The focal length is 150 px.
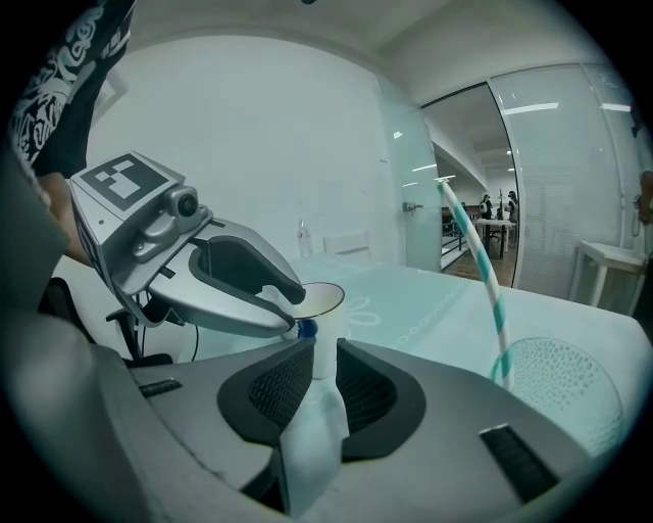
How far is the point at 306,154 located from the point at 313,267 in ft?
2.181

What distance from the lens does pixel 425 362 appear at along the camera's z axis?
0.215 feet

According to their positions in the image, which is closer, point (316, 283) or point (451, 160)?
point (316, 283)

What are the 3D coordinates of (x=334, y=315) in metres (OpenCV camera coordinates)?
(0.006, 0.046, 0.125)

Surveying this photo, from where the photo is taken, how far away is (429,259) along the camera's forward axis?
4.520 ft

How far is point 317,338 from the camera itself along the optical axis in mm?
122

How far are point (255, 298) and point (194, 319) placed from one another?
41 millimetres

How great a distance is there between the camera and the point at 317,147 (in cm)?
80.8

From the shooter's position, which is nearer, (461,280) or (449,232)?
(461,280)

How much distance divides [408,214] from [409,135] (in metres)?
0.794

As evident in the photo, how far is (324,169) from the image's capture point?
0.850 m

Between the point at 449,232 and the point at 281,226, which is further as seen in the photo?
the point at 449,232

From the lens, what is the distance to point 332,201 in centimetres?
90.0

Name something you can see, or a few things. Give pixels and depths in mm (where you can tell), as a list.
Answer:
- cup (325,335): 124 mm
- straw (490,279)

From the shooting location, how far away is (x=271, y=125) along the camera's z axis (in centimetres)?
66.4

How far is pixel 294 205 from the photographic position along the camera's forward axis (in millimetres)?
799

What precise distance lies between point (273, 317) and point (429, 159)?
1.916 meters

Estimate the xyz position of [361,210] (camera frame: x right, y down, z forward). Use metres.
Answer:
(0.235, -0.340, 1.011)
